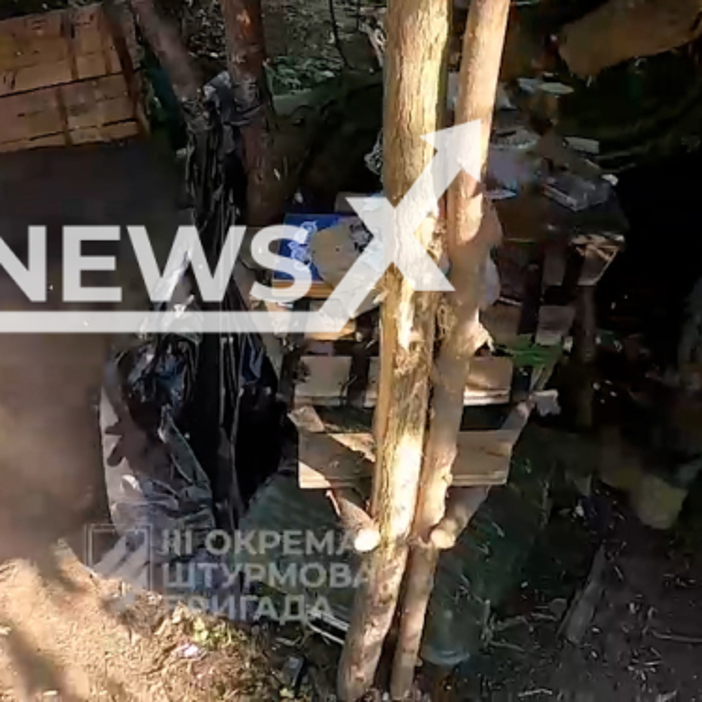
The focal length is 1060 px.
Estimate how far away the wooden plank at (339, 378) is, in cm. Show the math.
Opposite edges: (295, 379), (376, 381)
Physical size ≈ 19.9 cm
Apparent size = √((376 - 295)² + (381 - 379)²) = 81 px
Depth = focal length × physical size / apparent size = 1060 × 19.9 / 81 = 260.4 cm
